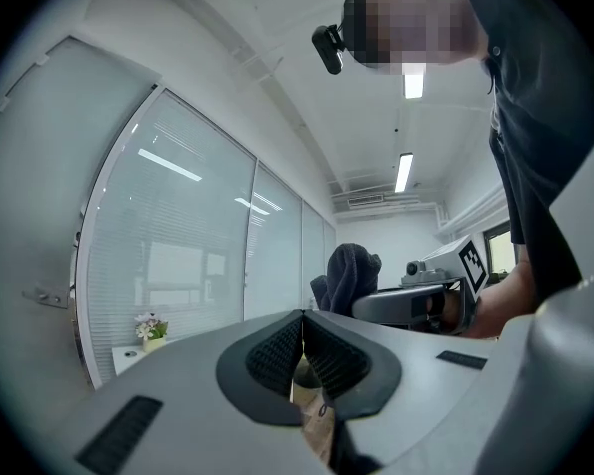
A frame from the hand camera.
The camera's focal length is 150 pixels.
Input: Based on this photo, what's the distance between the spot at pixel (x=337, y=230) and the spot at pixel (x=282, y=182) in m?
Output: 2.39 m
Input: how far away is the spot at pixel (x=291, y=198) from the camera in this shot
(in m)
Output: 2.03 m
Input: Is the spot at pixel (x=402, y=213) further back in the scene than the spot at pixel (x=241, y=283)? Reply YES or NO.
Output: YES
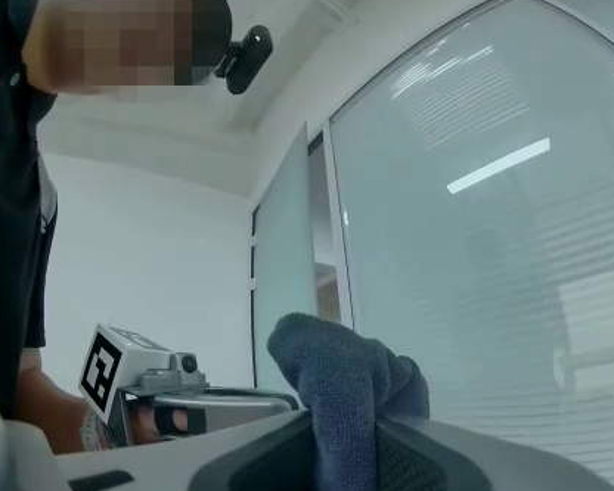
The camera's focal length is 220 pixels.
Input: Based on this photo, what's the distance between the spot at pixel (x=335, y=174) and the spot at pixel (x=331, y=441) in m?
Output: 1.02 m
Input: how far away is the spot at pixel (x=505, y=387) from the camera in this shot
(in m)
Output: 0.29 m
Input: Is the spot at pixel (x=331, y=441) further back in the scene than the spot at pixel (x=532, y=236)? Reply YES or NO.
Output: NO
